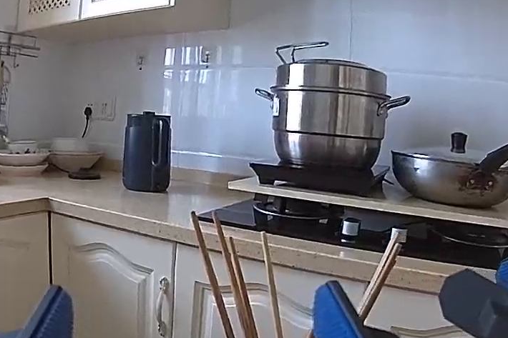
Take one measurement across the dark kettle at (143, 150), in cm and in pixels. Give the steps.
True size ≈ 13.6 cm
Edges: (123, 150), (170, 152)
Apparent size = √((170 - 123)² + (152 - 150)²) = 47 px
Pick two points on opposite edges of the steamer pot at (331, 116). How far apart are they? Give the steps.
True size ≈ 26.3 cm
Edges: (295, 165), (350, 60)
Apparent size = √((350 - 295)² + (165 - 60)²) = 119 px
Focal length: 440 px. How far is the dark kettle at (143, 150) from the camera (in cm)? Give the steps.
Distance = focal length × true size / apparent size = 440 × 13.6 / 47 = 127.3 cm
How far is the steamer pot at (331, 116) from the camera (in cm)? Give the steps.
Distance = focal length × true size / apparent size = 440 × 26.3 / 119 = 97.2 cm
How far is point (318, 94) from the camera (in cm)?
90.5
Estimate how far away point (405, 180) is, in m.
0.850
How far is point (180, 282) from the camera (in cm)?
90.0
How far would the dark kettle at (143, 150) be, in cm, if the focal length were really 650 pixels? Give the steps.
Distance = focal length × true size / apparent size = 650 × 13.6 / 47 = 188.1 cm
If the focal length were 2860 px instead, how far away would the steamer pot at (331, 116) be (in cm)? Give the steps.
Distance = focal length × true size / apparent size = 2860 × 26.3 / 119 = 632.1 cm
